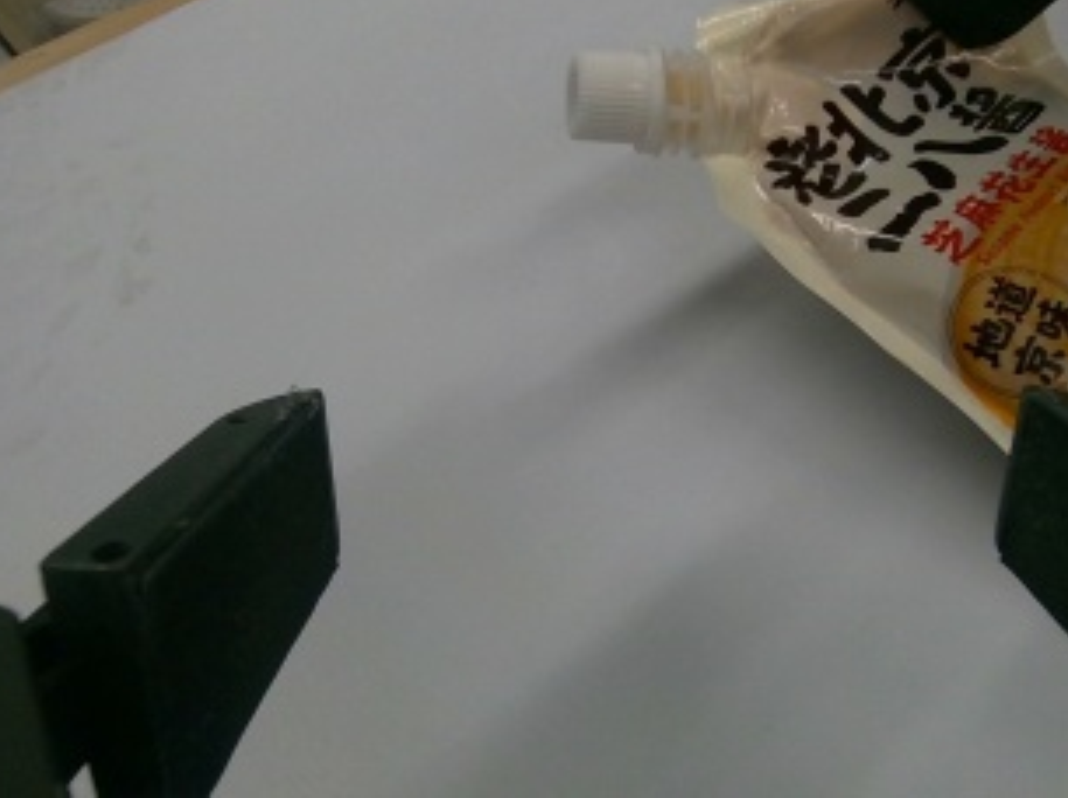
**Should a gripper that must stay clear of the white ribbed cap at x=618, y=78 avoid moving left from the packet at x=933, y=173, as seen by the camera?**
yes

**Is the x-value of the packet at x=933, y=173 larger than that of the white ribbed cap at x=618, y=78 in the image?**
yes

